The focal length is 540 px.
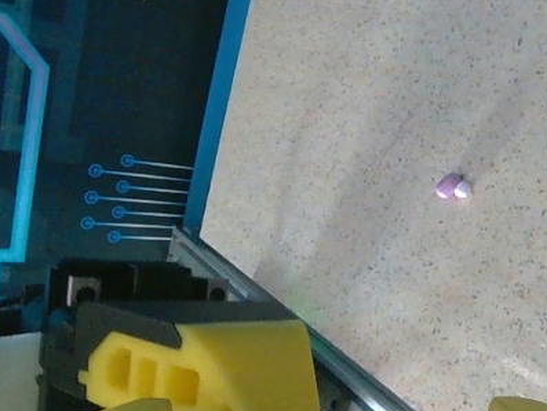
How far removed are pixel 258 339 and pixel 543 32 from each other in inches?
13.54

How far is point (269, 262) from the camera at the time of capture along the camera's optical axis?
611mm

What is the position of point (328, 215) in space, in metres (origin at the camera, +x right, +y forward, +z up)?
(0.055, 0.534, -0.010)

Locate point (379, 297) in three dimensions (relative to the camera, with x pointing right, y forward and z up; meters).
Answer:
(0.094, 0.470, -0.081)

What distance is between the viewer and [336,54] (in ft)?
1.777

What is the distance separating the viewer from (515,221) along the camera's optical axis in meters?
0.369

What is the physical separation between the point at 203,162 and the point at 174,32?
17.6 cm

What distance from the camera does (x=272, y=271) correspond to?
60.5 cm

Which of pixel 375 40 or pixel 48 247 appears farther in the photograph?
pixel 48 247

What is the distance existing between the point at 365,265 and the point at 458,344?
0.116 metres

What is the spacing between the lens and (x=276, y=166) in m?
0.614

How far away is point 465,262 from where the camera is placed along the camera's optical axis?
1.315 ft

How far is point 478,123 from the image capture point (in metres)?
0.400

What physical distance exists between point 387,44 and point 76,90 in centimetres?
40.1

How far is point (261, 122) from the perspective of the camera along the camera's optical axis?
645 mm

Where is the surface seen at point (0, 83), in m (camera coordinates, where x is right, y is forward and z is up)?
(-0.310, 0.646, 0.139)

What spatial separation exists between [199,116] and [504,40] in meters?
0.484

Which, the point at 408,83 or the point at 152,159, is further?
the point at 152,159

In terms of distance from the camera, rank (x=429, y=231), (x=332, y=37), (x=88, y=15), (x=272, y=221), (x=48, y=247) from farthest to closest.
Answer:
(x=48, y=247) → (x=88, y=15) → (x=272, y=221) → (x=332, y=37) → (x=429, y=231)

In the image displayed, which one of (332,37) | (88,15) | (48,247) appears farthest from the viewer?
(48,247)

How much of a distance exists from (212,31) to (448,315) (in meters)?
0.522

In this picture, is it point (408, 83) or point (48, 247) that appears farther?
point (48, 247)

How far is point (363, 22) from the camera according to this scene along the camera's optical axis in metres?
0.514
